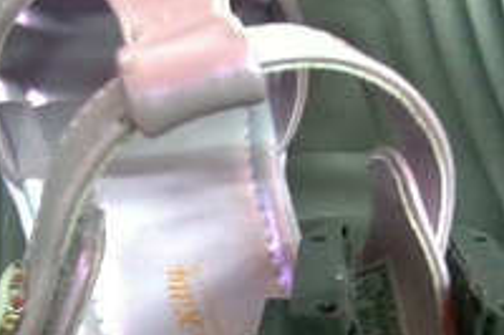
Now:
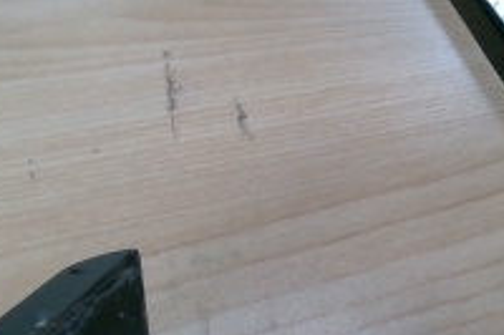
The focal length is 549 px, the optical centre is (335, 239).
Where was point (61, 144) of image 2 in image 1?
out of view
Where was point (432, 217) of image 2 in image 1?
out of view
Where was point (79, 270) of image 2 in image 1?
on the gripper
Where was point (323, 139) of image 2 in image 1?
out of view
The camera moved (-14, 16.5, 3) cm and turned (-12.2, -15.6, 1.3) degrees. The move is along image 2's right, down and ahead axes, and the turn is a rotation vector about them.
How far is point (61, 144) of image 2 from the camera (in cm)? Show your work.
Match in image 1: out of view, so can't triangulate
Estimated depth ≈ 16.8 cm
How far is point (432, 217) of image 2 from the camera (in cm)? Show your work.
Match in image 1: out of view, so can't triangulate
Estimated depth ≈ 15.2 cm
